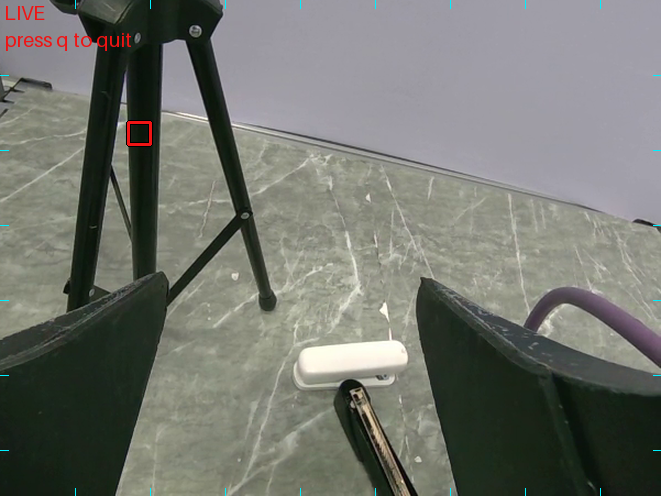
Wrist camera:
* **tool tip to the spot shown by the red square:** 0.16 m
